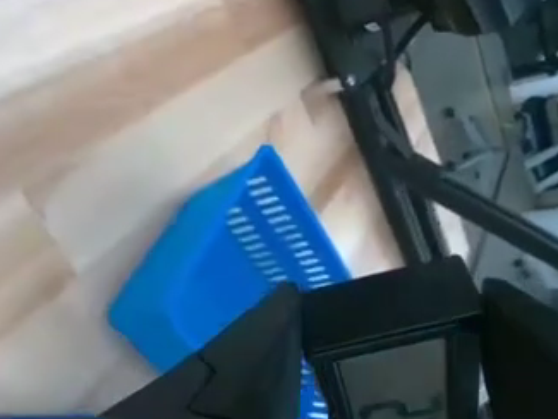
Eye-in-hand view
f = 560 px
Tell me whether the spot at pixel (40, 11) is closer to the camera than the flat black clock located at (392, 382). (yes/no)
no

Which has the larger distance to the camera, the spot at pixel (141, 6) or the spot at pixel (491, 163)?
spot at pixel (491, 163)

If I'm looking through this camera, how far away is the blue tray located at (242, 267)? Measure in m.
0.350

